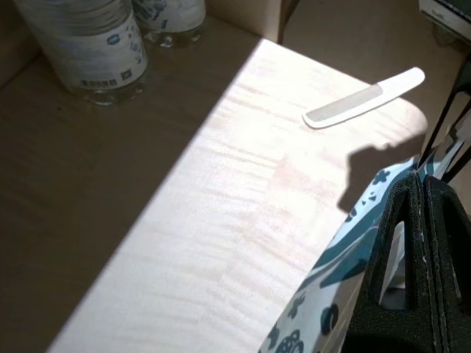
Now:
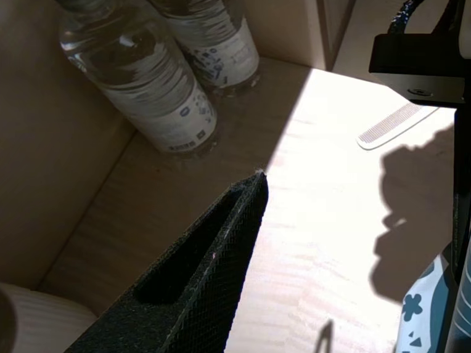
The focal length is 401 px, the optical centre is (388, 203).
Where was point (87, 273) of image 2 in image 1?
out of view
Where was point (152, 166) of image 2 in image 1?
[52, 102]
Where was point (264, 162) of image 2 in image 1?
[197, 122]
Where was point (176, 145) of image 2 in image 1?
[92, 80]
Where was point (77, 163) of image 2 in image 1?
out of view
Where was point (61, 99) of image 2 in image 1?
out of view
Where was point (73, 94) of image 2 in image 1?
out of view
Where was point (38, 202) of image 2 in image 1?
out of view
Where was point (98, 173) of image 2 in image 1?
out of view
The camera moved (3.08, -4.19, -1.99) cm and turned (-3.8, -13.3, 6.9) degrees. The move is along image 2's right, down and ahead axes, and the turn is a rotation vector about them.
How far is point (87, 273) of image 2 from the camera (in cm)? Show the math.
Match in image 1: out of view, so can't triangulate
Depth by eye ≈ 36.3 cm
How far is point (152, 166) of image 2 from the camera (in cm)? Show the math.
Match in image 1: (52, 102)
Lens distortion: too large to triangulate
Depth by eye ≈ 40.7 cm
